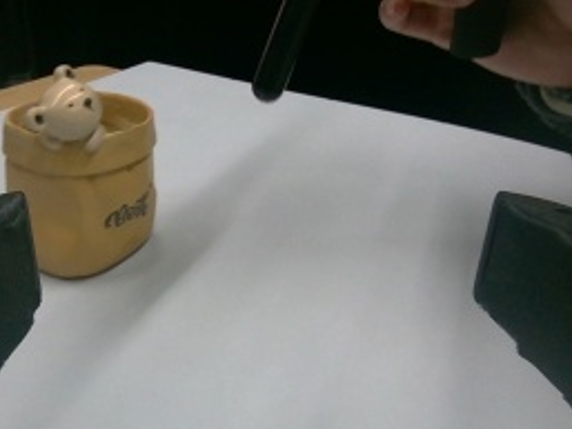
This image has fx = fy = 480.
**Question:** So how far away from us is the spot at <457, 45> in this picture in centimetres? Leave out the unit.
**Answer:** 26.4

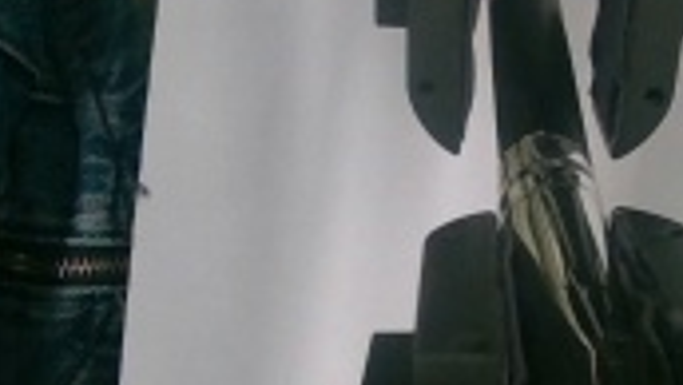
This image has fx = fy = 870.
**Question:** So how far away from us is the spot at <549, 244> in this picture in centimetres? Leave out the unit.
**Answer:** 8.6

